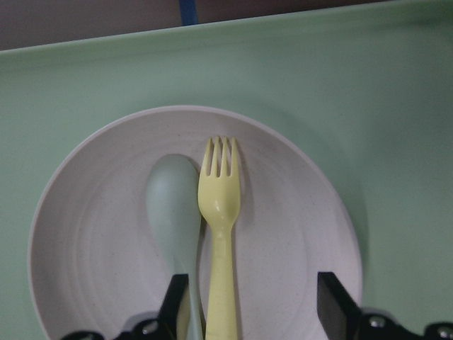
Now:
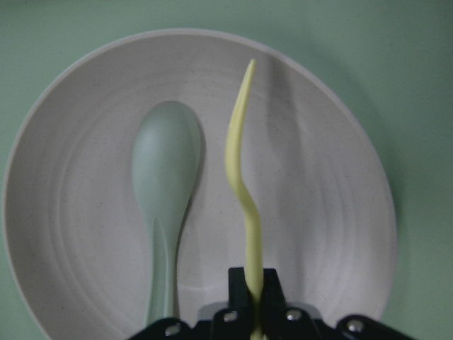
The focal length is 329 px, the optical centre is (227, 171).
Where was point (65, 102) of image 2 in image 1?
[89, 157]
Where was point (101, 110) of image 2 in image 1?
[118, 163]
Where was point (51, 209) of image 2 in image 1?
[70, 245]
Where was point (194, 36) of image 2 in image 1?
[199, 111]
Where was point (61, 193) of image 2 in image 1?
[79, 232]
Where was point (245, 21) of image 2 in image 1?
[238, 94]
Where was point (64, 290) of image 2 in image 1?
[79, 317]
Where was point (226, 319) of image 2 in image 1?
on the gripper
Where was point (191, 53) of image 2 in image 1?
[195, 122]
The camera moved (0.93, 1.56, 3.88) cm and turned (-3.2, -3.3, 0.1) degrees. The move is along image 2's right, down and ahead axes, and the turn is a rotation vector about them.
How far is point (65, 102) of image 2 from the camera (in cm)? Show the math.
Match in image 1: (89, 157)
Lens distortion: small
Without the rotation = (89, 157) rotated by (3.2, 3.3, -0.1) degrees = (110, 139)
Disparity in x = 110 - 65 = 45 px
Pixels from centre = 110 - 227 = -117 px
Depth = (focal length * move right - pixels from centre * move ahead) / disparity = (329 * 0.93 - (-117) * 3.88) / 45 = (305.97 - (-453.96)) / 45 = 759.93 / 45 = 16.9 cm
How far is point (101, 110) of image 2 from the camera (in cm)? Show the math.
Match in image 1: (118, 163)
Lens distortion: small
Without the rotation = (118, 163) rotated by (3.2, 3.3, -0.1) degrees = (138, 145)
Disparity in x = 138 - 101 = 37 px
Pixels from centre = 138 - 227 = -89 px
Depth = (focal length * move right - pixels from centre * move ahead) / disparity = (329 * 0.93 - (-89) * 3.88) / 37 = (305.97 - (-345.32)) / 37 = 651.29 / 37 = 17.6 cm
